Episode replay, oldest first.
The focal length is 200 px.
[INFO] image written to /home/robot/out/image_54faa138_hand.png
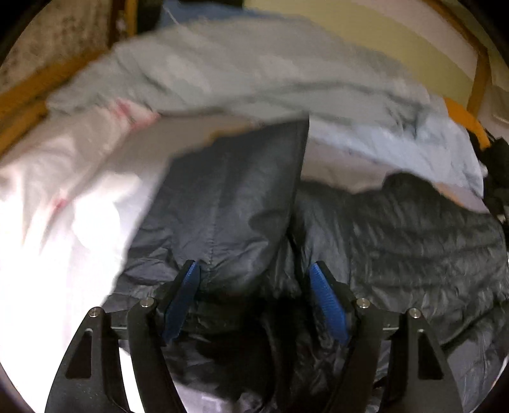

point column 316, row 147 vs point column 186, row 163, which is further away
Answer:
point column 316, row 147
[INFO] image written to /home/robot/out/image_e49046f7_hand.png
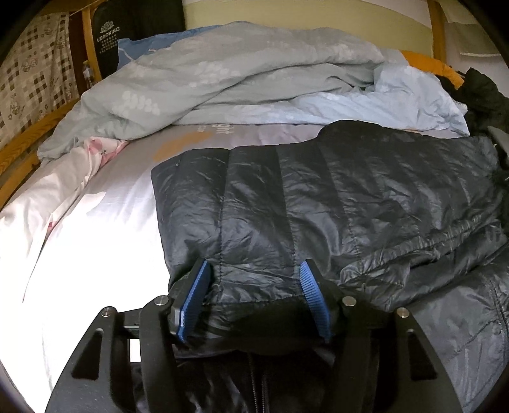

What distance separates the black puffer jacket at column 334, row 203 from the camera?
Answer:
14.0 cm
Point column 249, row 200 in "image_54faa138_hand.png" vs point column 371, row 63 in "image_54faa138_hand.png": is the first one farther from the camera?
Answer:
no
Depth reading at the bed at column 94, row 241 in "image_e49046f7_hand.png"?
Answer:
19.1 cm
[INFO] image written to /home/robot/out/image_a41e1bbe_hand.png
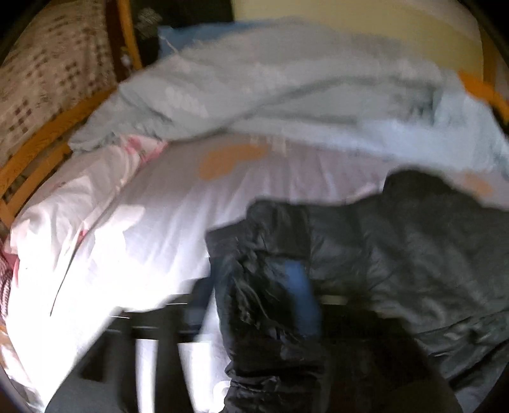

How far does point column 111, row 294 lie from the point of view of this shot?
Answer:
17.8 cm
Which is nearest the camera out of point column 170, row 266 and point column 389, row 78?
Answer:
point column 170, row 266
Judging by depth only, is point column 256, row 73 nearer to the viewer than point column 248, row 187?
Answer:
no
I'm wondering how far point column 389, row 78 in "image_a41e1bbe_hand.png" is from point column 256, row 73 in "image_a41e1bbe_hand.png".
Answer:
36.2 cm
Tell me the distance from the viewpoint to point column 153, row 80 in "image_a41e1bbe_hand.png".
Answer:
40.2 cm
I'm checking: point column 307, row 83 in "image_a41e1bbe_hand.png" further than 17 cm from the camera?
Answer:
yes
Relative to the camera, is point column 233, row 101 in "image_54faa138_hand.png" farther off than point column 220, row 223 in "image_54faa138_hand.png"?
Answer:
yes
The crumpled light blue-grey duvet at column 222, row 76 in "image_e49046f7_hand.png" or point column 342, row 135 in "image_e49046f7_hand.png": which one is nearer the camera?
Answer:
point column 342, row 135 in "image_e49046f7_hand.png"
